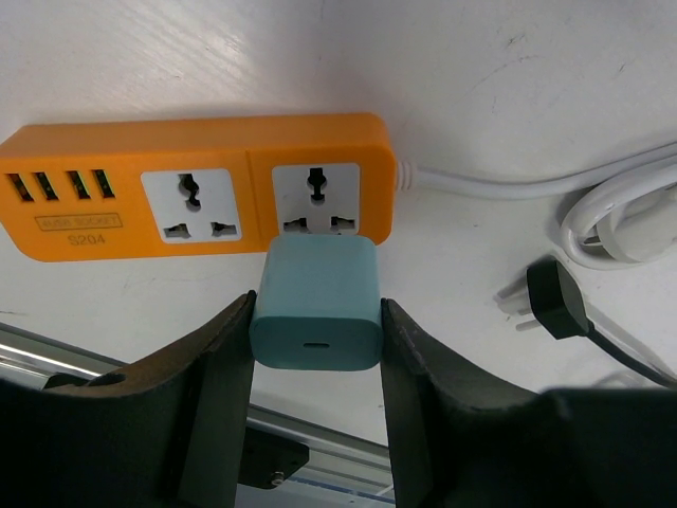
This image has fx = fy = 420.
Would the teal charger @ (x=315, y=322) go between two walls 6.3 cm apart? yes
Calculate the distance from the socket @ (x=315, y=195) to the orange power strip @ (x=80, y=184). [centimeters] roughly 9.2 cm
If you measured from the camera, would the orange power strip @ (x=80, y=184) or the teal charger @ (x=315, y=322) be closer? the teal charger
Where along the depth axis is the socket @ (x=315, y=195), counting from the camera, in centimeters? roughly 16.9 cm
